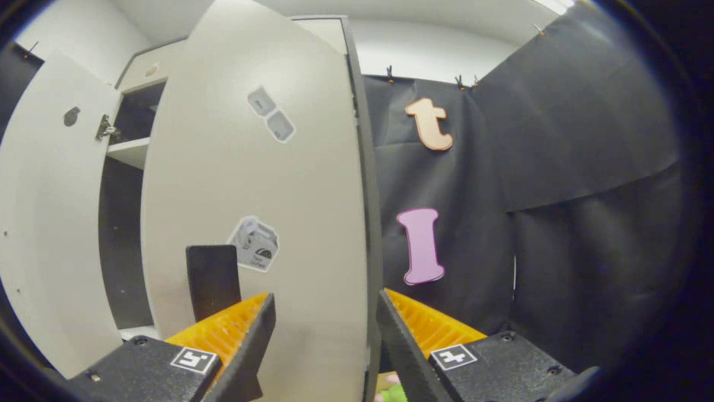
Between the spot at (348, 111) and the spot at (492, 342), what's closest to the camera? spot at (492, 342)
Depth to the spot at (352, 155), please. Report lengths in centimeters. 30.8
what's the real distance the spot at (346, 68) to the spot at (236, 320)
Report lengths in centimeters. 39.6
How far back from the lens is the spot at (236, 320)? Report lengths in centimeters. 10.1
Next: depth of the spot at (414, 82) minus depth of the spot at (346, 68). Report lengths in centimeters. 68.0
